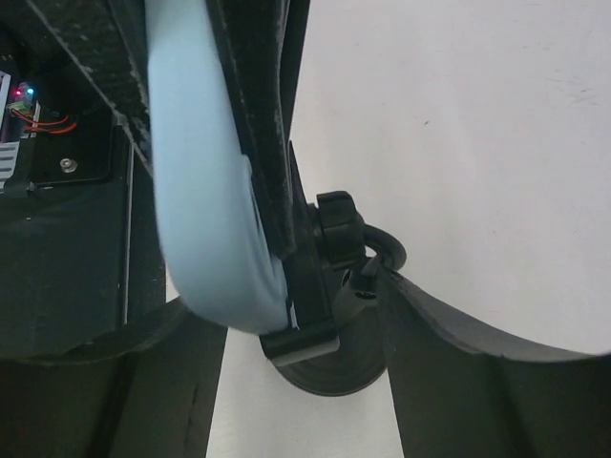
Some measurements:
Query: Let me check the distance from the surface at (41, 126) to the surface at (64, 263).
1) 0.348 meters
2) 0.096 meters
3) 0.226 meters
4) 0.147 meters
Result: 4
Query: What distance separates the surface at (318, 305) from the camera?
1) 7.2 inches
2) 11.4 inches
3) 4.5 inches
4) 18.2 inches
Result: 3
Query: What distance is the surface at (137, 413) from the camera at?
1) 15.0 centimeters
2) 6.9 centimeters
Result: 2
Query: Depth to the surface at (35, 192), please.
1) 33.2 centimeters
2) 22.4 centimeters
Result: 1
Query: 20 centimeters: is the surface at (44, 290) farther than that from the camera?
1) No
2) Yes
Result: 2
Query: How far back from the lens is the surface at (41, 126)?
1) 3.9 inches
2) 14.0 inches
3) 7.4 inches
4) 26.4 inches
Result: 2
